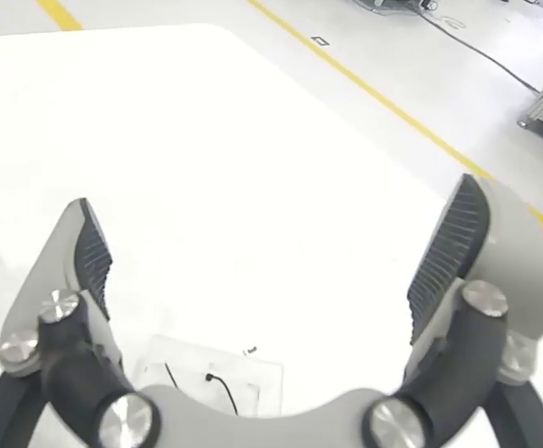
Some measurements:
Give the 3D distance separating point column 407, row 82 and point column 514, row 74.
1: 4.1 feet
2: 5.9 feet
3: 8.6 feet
2
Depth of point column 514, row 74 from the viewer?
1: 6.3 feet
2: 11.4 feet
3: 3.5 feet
2
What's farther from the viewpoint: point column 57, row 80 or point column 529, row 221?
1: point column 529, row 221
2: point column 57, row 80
2
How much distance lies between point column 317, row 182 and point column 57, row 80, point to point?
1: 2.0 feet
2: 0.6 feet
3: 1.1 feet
3
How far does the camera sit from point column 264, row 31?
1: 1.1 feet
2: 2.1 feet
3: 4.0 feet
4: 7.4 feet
4
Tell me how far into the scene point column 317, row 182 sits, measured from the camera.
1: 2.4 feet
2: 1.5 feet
2
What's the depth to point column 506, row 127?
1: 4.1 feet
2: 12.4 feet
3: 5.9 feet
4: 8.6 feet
4
